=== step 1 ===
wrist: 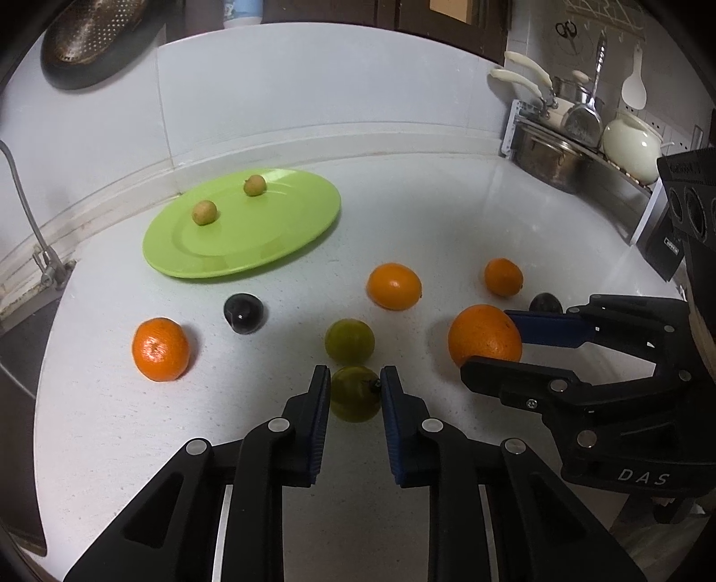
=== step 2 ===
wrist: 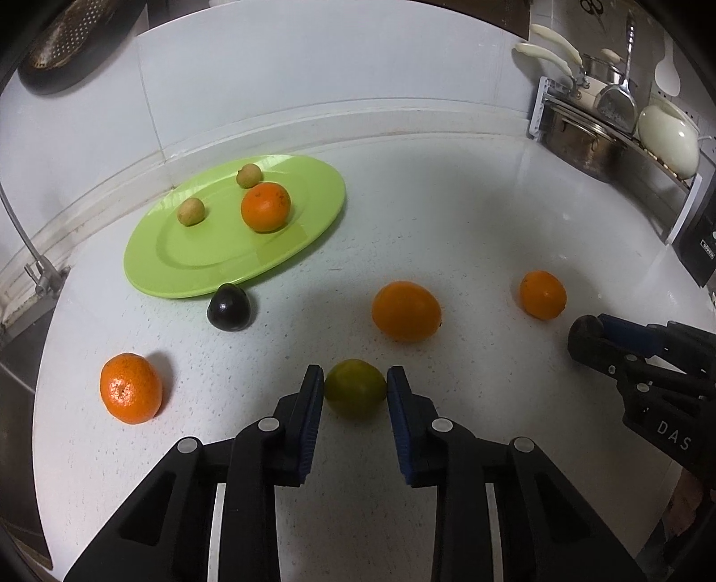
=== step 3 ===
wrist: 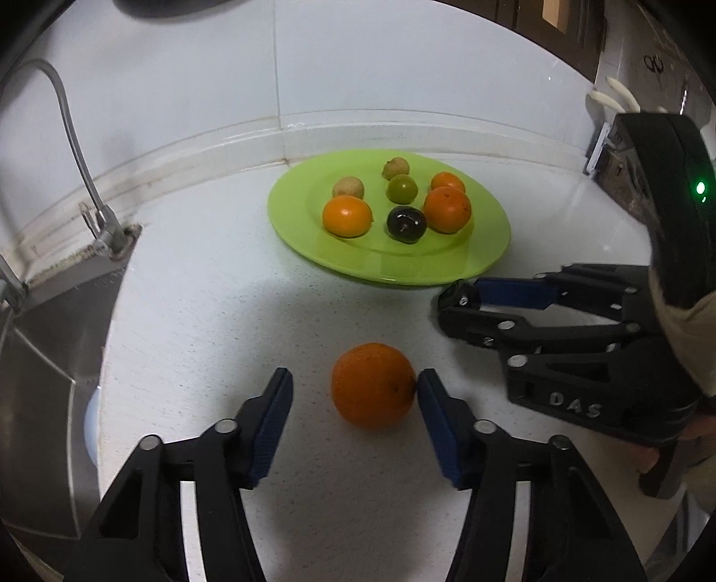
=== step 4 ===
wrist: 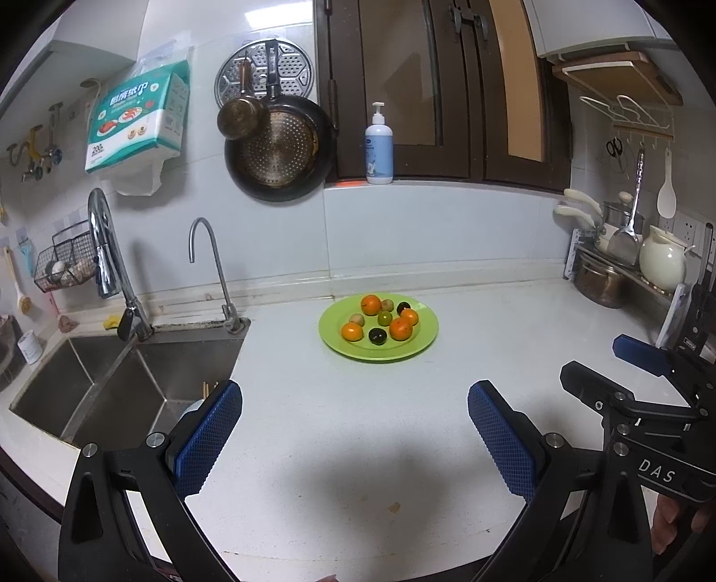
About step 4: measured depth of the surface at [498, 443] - 8 centimeters
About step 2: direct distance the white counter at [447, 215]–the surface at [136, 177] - 39 centimeters
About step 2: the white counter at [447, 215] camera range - 23 centimeters
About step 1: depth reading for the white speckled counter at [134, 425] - 12 centimeters
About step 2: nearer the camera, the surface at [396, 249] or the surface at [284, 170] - the surface at [396, 249]
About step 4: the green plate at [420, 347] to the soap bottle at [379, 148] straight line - 40 centimeters
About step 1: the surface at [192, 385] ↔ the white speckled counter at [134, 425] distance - 5 centimeters
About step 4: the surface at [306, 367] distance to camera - 43 centimeters
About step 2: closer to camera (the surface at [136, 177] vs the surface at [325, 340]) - the surface at [325, 340]
